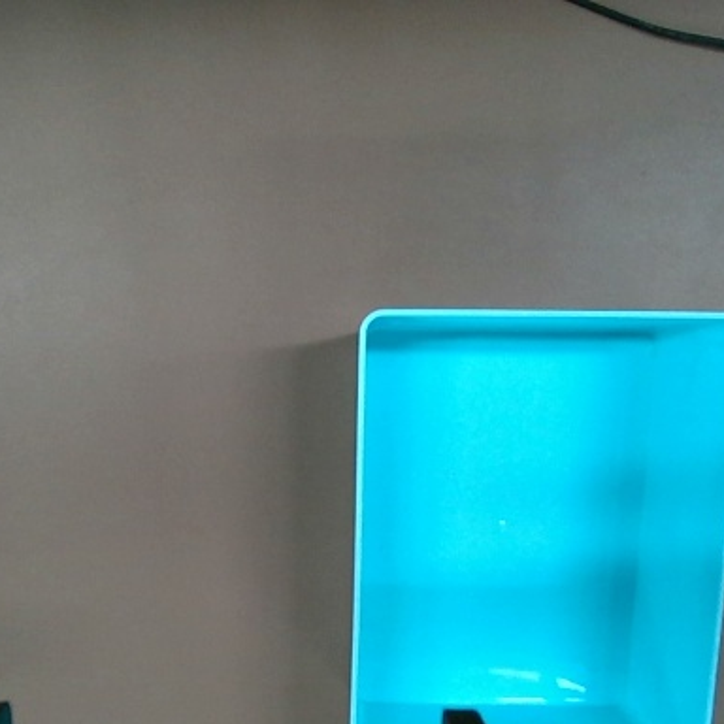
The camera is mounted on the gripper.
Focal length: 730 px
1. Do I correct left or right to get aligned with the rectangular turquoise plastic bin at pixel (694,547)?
Right.
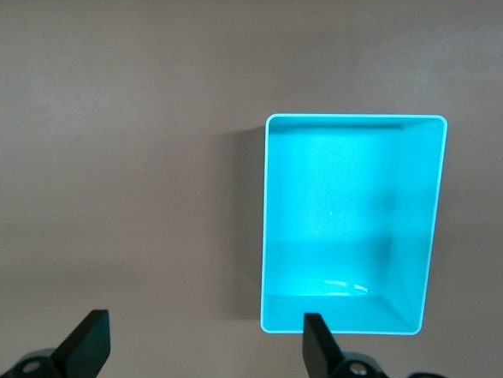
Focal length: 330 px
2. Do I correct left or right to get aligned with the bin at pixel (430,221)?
Right.
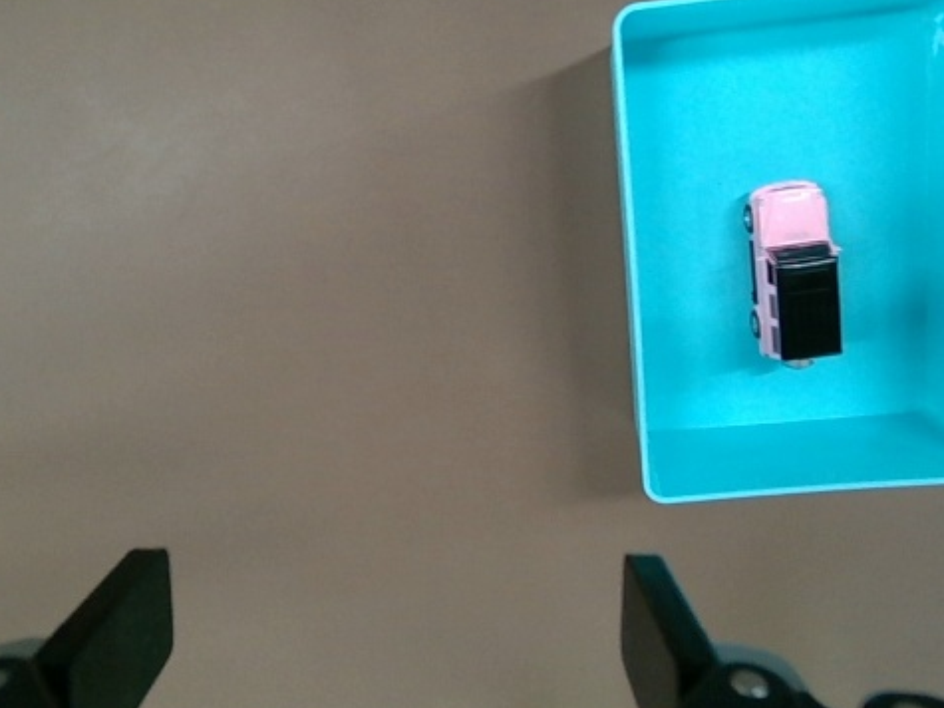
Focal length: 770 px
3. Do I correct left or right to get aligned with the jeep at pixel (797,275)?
Right.
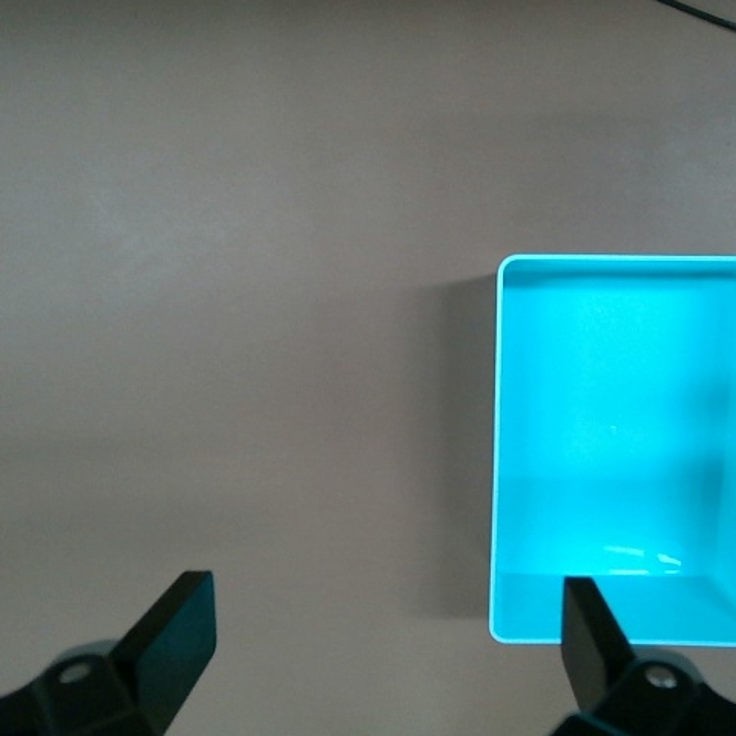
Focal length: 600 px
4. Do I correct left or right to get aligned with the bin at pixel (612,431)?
Right.
